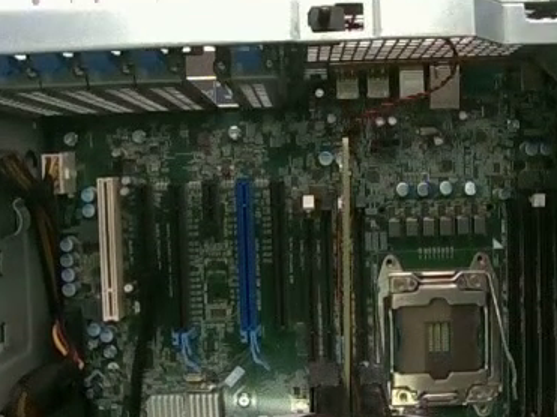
<question>Range to the spot at x=63, y=413? (in cm) Digits only.</question>
<answer>32.6</answer>
<question>Range to the spot at x=141, y=86? (in cm) Digits only.</question>
<answer>26.5</answer>
<question>Range to the spot at x=323, y=213? (in cm) Digits only.</question>
<answer>35.7</answer>
<question>Range to the spot at x=219, y=156? (in cm) Digits only.</question>
<answer>36.3</answer>
<question>Range to the spot at x=403, y=18? (in cm) Digits only.</question>
<answer>20.7</answer>
<question>Range to the spot at x=334, y=21? (in cm) Digits only.</question>
<answer>20.9</answer>
<question>What is the depth value of the spot at x=113, y=291? (in cm) Digits only.</question>
<answer>35.6</answer>
